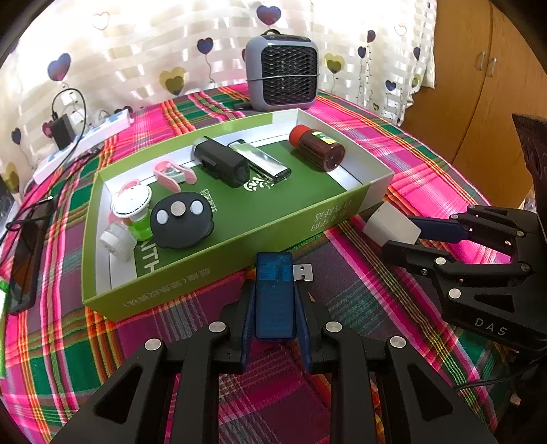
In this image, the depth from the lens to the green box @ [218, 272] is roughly 0.12m.
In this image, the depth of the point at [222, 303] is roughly 0.12m.
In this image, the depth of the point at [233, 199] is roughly 0.17m.
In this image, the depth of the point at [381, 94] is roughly 0.68m.
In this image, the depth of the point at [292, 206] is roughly 0.17m.
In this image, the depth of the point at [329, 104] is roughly 0.36m.
